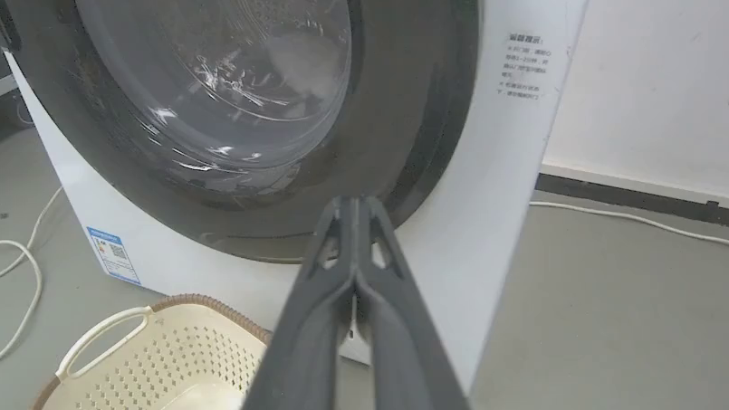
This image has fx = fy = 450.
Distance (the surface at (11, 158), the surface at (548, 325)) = 128.9 centimetres
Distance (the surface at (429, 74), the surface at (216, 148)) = 27.0 centimetres
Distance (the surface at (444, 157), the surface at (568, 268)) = 58.9 centimetres
